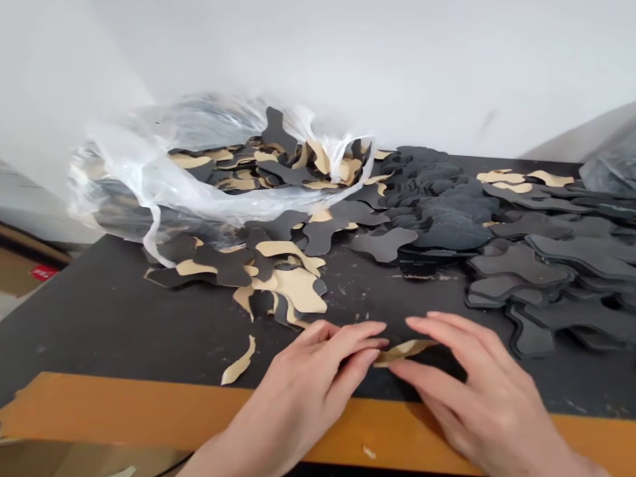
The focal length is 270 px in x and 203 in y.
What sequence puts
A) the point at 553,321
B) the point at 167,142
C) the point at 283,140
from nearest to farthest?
the point at 553,321 → the point at 167,142 → the point at 283,140

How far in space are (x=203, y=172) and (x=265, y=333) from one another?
247 mm

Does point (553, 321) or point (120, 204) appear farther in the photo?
point (120, 204)

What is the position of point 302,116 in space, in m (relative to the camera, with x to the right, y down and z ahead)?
(-0.022, -0.242, 0.393)

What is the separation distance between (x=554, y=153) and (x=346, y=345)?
0.636m

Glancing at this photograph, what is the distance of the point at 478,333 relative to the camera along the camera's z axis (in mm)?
193

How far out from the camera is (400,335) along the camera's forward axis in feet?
0.898

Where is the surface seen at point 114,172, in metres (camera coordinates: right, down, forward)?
(-0.196, -0.089, 0.299)

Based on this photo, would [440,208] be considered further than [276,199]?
No

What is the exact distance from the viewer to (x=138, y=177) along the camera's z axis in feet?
0.983

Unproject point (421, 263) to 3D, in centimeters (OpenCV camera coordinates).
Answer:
(13.4, 4.2, 33.2)

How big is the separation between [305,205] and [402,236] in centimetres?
15.8

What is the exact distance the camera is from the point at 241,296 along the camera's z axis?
31.5 cm

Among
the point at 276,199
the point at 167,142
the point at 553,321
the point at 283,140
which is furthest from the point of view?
the point at 283,140

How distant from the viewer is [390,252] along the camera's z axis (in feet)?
1.077

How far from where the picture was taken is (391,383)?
252 mm

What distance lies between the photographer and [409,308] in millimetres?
297

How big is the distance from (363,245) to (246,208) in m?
0.156

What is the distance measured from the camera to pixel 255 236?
1.169ft

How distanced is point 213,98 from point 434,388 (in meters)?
0.517

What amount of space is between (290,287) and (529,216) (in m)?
0.332

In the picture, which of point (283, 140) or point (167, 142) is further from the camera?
point (283, 140)

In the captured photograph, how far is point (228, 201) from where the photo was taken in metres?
0.322
